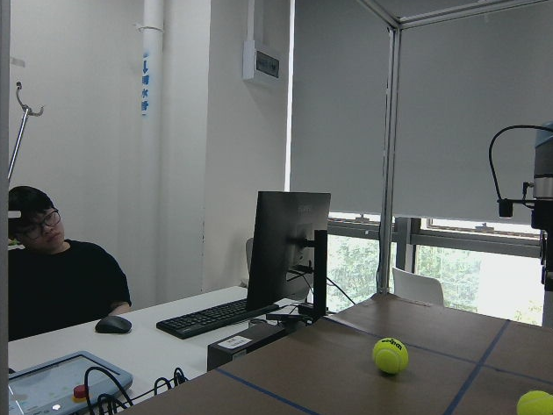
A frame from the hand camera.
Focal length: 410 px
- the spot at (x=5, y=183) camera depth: 0.463 m
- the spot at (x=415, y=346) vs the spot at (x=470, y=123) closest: The spot at (x=415, y=346)
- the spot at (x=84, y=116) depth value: 2.497 m
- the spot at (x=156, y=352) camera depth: 1.092 m
